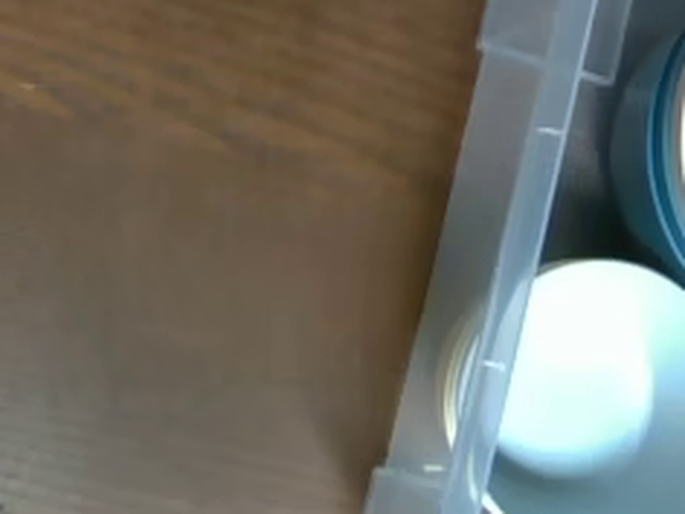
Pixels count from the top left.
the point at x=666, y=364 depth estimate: 44.3 centimetres
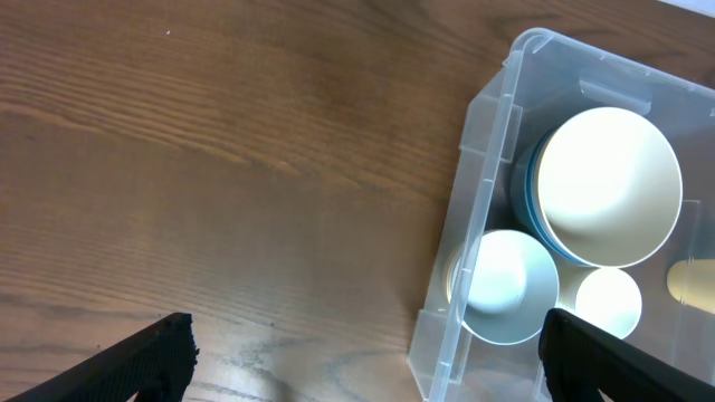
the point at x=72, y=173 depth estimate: 38.7 centimetres
